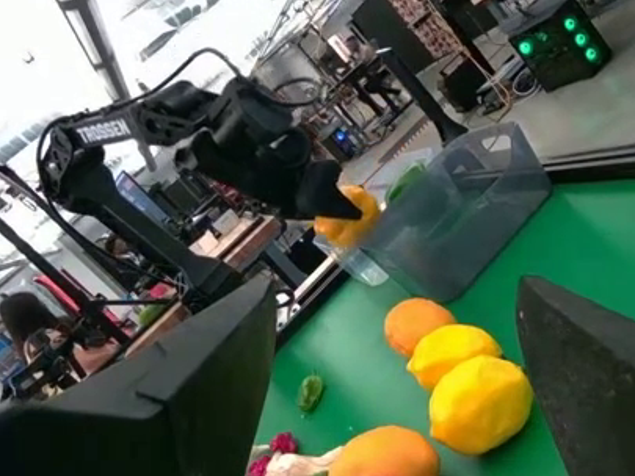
left or right: gripper position relative to the lemon at x=482, y=396 in the image? Return JSON.
=> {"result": "left"}
If the orange at x=416, y=317 stays put, must the gripper move to the right to align with it? Return JSON.
=> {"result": true}
When the orange at x=416, y=317 is moved to the lemon at x=482, y=396, is the motion up or down in the image? Return JSON.
=> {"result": "down"}
